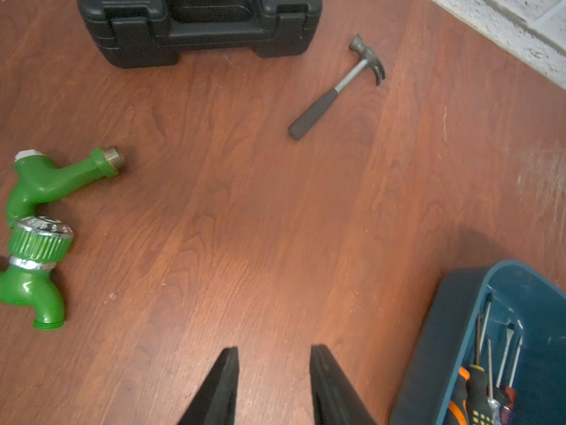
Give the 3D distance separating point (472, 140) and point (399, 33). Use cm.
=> about 18.8cm
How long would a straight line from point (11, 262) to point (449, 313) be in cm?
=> about 41.7cm
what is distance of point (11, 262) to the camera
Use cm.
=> about 19.0cm
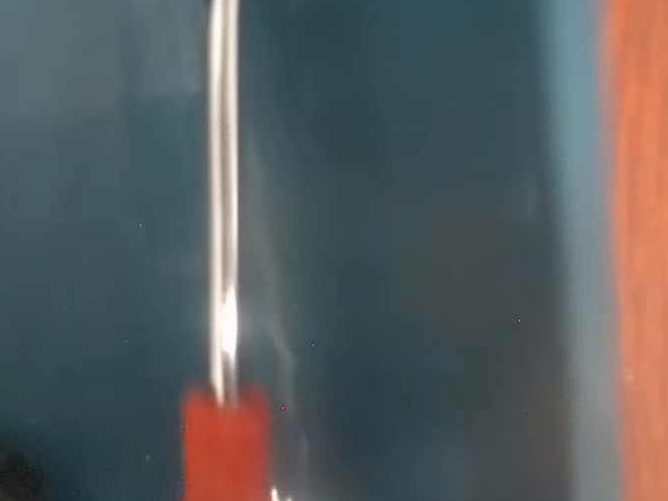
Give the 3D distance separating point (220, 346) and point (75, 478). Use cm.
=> about 3.3cm
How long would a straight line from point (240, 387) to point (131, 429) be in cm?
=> about 2.0cm
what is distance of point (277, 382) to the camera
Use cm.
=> about 12.1cm
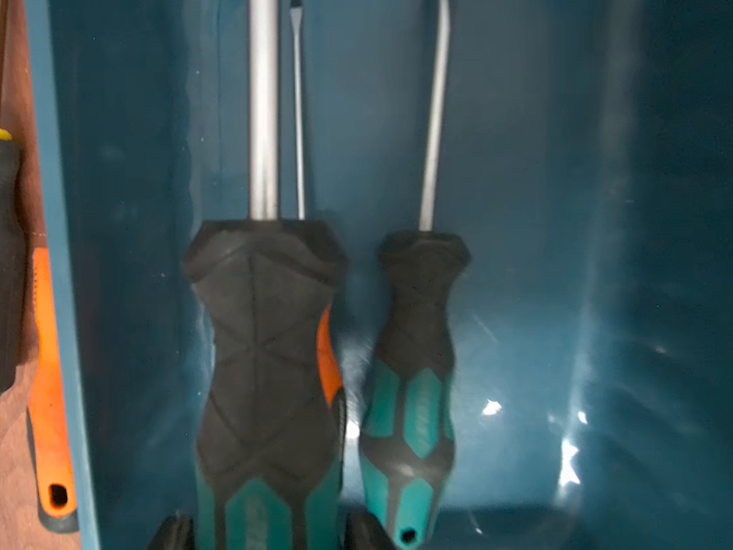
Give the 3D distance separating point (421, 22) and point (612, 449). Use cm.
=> about 14.0cm
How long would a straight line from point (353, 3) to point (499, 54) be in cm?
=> about 4.8cm
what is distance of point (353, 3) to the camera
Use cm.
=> about 14.5cm
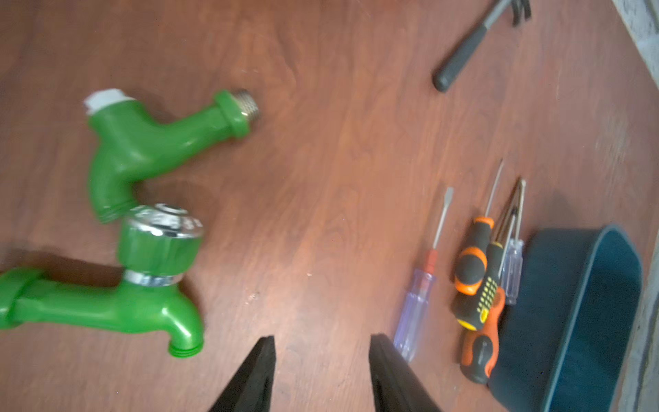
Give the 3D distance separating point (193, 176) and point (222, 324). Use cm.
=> about 10.2cm
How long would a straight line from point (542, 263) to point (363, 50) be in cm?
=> about 33.3cm
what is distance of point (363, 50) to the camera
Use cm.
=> about 19.9cm
